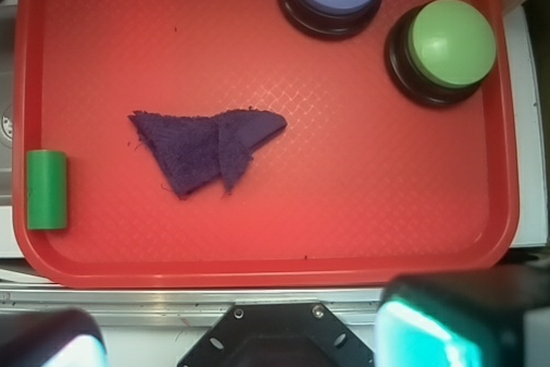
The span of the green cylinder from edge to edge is 2.8 cm.
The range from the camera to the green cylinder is 26.5 cm.
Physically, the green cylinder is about 5.9 cm in length.
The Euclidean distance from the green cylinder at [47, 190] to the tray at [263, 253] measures 17.2 cm.
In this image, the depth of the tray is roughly 28.7 cm.
